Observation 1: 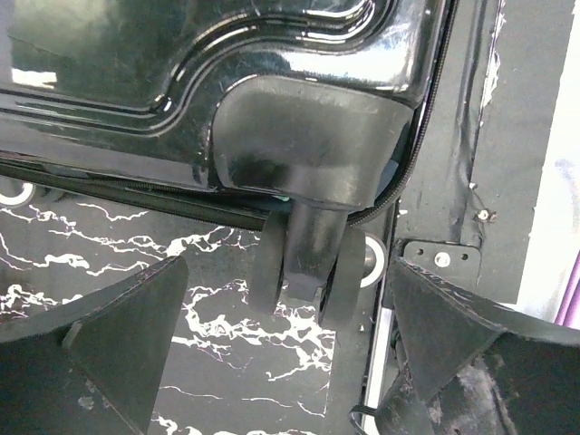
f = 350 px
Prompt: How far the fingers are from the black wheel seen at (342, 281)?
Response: 3.2cm.

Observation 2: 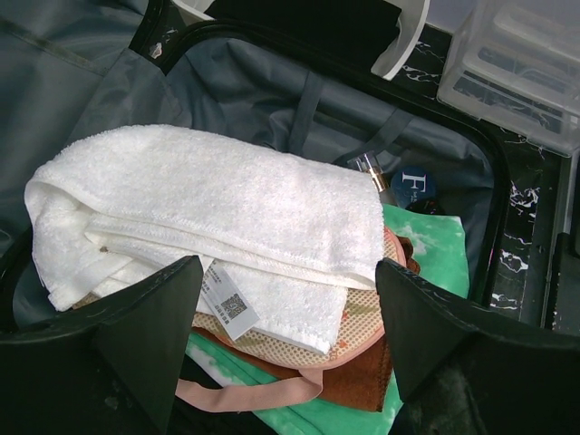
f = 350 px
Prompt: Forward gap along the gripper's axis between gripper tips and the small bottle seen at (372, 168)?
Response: 24.7cm.

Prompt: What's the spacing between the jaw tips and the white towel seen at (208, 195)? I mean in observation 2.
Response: 17.8cm.

